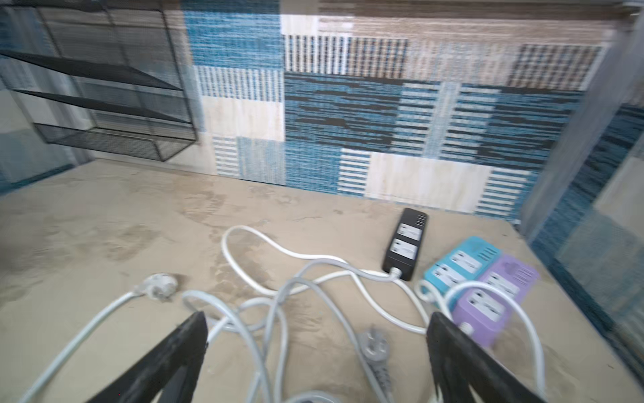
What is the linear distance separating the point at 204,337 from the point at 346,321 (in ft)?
0.779

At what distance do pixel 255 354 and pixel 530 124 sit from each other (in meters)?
0.561

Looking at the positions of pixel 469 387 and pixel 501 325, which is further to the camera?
pixel 501 325

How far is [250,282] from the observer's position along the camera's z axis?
31.2 cm

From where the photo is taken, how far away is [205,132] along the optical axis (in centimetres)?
59.6

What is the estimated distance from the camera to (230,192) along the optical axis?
55.4 cm

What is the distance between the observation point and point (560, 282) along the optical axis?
416 millimetres

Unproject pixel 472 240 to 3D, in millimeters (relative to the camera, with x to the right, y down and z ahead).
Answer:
(272, 67, 399)

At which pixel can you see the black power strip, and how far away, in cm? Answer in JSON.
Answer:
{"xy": [408, 244], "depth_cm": 38.1}

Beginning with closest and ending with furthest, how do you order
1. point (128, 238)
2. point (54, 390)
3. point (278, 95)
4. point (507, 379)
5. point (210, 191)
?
point (507, 379), point (54, 390), point (128, 238), point (278, 95), point (210, 191)

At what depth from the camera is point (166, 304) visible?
309 mm

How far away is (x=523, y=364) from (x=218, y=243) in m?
0.459

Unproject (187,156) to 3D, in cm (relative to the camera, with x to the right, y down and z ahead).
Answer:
(-36.8, -11.3, 63.6)

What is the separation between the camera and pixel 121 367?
247mm

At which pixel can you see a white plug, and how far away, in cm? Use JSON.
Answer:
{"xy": [158, 283], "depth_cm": 30.5}

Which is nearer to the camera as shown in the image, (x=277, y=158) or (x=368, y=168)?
(x=368, y=168)

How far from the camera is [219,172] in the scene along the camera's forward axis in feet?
2.091

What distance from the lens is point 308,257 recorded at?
0.386 meters

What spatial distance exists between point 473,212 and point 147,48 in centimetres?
82.4
